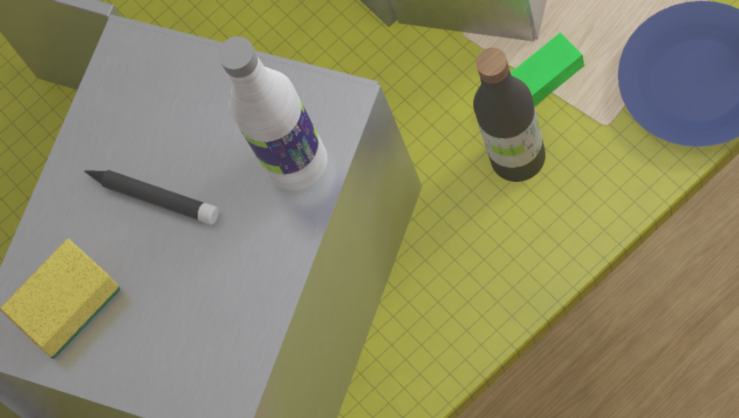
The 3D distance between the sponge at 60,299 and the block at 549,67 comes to 0.6 m.
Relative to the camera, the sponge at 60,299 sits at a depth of 1.7 m.
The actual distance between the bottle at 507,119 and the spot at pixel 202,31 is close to 0.4 m.
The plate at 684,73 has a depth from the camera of 2.0 m.
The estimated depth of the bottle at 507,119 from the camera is 1.8 m.
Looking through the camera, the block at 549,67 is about 2.0 m away.
